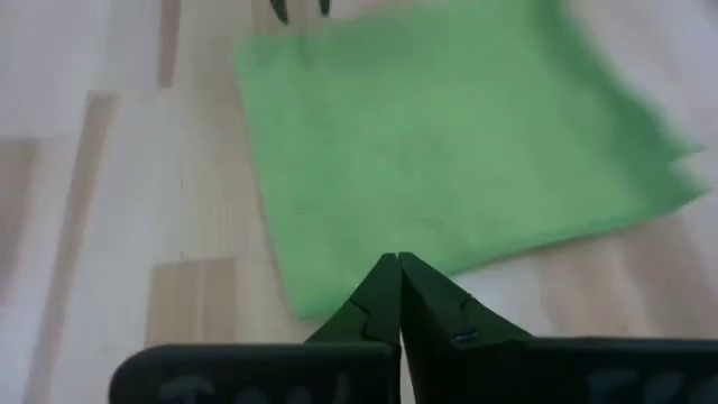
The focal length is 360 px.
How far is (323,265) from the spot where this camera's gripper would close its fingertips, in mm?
63

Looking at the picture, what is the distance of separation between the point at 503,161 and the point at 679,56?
0.483ft

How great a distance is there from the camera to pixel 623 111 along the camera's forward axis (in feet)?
0.682

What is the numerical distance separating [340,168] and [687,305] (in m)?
0.173

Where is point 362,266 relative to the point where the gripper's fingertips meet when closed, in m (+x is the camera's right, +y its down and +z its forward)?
(-0.009, 0.010, 0.057)

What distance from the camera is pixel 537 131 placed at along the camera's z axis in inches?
7.88

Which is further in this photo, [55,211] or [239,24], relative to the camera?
[239,24]

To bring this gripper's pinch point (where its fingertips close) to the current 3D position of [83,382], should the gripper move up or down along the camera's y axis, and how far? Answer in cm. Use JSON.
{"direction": "down", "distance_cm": 5.3}

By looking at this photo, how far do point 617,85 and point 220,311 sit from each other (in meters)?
0.251

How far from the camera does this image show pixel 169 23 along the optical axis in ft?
0.731

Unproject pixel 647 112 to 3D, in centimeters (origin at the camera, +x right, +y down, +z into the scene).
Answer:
(16.6, -5.2, 20.8)

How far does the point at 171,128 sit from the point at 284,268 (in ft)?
0.328

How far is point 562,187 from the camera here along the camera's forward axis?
0.187 metres

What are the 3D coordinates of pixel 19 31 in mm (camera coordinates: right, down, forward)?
(-202, -102, 216)

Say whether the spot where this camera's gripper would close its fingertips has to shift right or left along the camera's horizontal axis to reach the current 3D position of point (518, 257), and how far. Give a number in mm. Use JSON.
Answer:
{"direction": "right", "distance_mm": 64}

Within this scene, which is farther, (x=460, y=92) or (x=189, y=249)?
(x=460, y=92)

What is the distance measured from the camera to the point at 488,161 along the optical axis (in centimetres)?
19.1

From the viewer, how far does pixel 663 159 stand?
196 mm

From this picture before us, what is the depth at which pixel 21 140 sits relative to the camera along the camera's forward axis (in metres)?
0.186

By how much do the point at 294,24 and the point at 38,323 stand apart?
202mm

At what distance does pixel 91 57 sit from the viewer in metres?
0.210

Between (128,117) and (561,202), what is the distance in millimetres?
231

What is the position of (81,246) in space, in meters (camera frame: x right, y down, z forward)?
(-0.128, 0.020, 0.166)

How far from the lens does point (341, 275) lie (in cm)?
16.4
